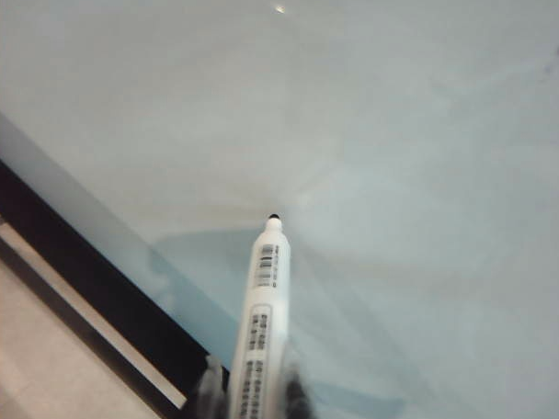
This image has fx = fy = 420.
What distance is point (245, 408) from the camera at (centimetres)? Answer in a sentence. I'd say 9.7 cm.
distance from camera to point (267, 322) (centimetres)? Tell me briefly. Somewhere near 12.1 cm.
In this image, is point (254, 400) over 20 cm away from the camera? Nope.
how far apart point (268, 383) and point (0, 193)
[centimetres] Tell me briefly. roughly 36.5 cm
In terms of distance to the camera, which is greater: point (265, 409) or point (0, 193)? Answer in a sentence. Point (0, 193) is farther.
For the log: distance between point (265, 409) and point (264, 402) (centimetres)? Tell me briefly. Estimated: 0.2 cm.
